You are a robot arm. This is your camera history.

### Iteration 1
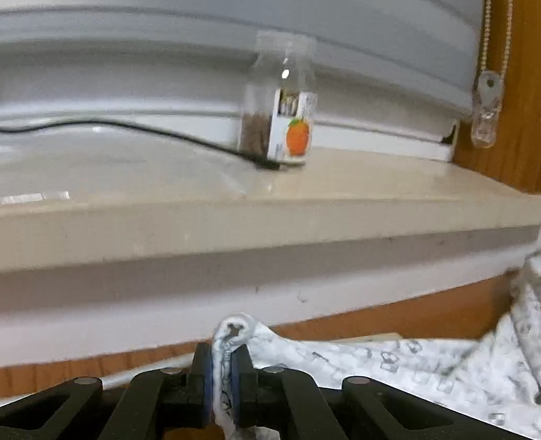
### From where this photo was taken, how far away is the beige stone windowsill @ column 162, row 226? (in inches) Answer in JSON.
{"result_in": 6}

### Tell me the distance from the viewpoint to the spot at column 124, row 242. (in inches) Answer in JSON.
{"result_in": 6}

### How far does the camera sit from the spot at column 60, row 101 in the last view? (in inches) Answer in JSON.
{"result_in": 9}

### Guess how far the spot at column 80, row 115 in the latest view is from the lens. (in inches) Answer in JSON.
{"result_in": 9}


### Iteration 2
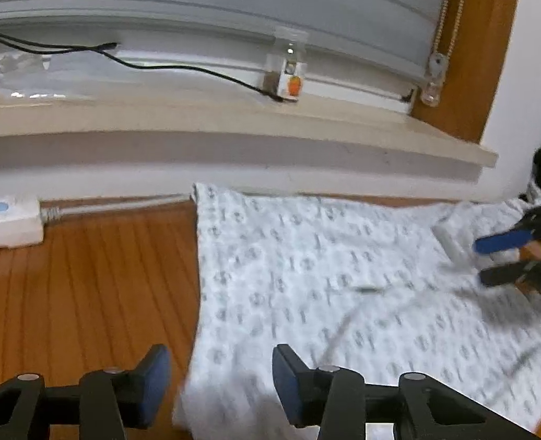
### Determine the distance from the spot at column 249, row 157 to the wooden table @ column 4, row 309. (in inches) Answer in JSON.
{"result_in": 12}

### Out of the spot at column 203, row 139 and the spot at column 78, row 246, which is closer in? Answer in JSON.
{"result": "spot at column 78, row 246"}

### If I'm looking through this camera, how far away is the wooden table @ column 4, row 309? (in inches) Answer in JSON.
{"result_in": 9}


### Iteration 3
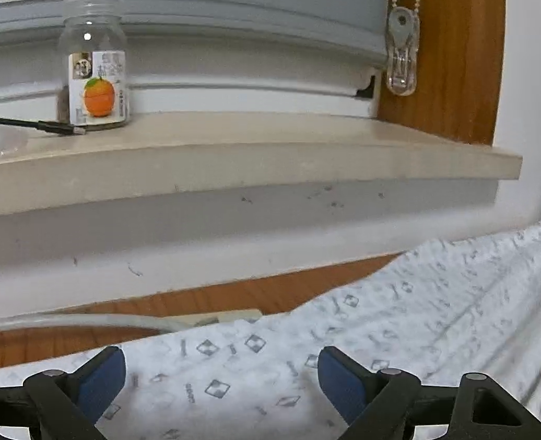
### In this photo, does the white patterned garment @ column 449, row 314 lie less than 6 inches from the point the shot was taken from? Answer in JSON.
{"result": false}

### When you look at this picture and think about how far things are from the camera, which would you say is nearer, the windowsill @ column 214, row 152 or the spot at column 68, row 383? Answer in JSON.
{"result": "spot at column 68, row 383"}

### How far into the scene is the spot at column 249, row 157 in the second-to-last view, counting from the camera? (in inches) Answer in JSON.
{"result_in": 17}

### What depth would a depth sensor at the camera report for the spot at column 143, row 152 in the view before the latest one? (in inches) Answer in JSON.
{"result_in": 15}

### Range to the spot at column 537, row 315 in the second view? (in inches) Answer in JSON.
{"result_in": 14}

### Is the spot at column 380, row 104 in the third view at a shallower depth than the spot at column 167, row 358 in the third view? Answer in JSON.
{"result": false}

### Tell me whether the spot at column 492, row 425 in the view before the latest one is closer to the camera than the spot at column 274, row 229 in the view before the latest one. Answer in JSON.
{"result": true}

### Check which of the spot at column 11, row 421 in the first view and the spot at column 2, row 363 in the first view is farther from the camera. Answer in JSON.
{"result": "spot at column 2, row 363 in the first view"}

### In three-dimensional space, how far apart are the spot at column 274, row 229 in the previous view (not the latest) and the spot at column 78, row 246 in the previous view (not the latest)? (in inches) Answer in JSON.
{"result_in": 7}

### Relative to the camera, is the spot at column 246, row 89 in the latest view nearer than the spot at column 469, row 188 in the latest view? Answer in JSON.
{"result": true}

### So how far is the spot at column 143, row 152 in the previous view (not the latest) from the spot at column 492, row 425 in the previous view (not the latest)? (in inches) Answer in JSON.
{"result_in": 15}

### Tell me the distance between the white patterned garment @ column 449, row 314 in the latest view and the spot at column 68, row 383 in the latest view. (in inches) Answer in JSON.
{"result_in": 10}

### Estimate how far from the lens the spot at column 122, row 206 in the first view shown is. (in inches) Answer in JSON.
{"result_in": 6}

